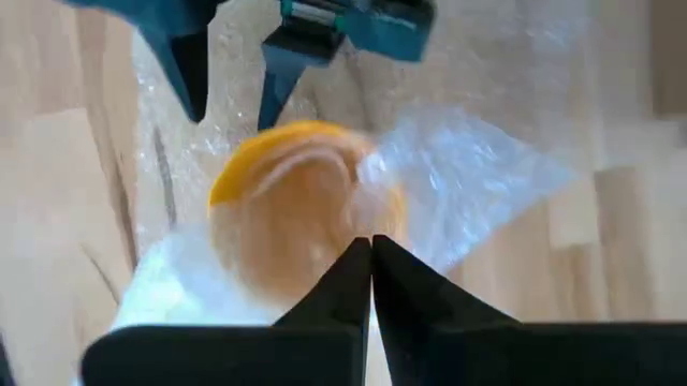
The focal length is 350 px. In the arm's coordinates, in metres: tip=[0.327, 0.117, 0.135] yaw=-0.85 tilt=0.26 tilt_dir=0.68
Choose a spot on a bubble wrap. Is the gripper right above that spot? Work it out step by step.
Bubble wrap: pixel (471, 171)
Where the gripper would land: (355, 199)
Error right in the picture ≈ 0.086 m
Error up in the picture ≈ 0.020 m
Picture right, in the arm's axes = (cos(yaw), sin(yaw)) = (cos(-0.85), sin(-0.85)) = (0.660, -0.751)
Picture up, in the arm's axes = (-sin(yaw), cos(yaw)) = (0.751, 0.660)
Move = error right × picture right + error up × picture up = 0.086 × (0.660, -0.751) + 0.020 × (0.751, 0.660) = (0.072, -0.051) m
New position = tip + move = (0.327, 0.117) + (0.072, -0.051) = (0.399, 0.066) m
Length of the move = √(0.072² + (-0.051)²) = 0.088 m
Lined up (within 0.02 m)? 0.088 ≥ 0.02, so no
